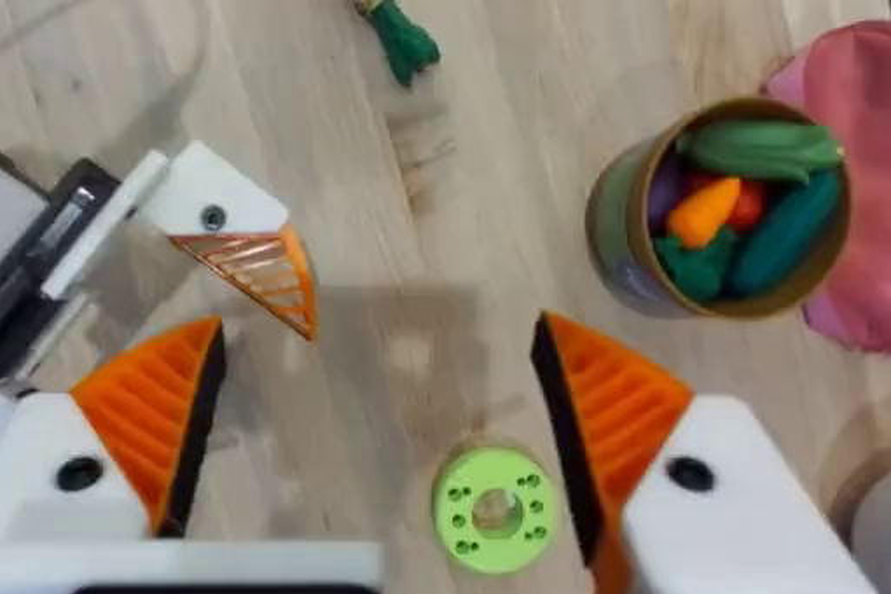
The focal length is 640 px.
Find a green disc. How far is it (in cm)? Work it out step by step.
Pixel: (495, 547)
Opposite edges: (448, 464), (537, 553)
Span in pixels = sqrt((537 - 448)**2 + (553 - 464)**2) = 126 px
True span ~ 9.2 cm
Distance from the camera = focal length * true span / span in pixels = 640 * 9.2 / 126 = 46.7 cm
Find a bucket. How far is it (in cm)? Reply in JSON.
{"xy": [628, 262], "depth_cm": 41.7}
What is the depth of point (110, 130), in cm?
44.1
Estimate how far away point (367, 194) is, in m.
0.462
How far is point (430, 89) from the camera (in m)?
0.464
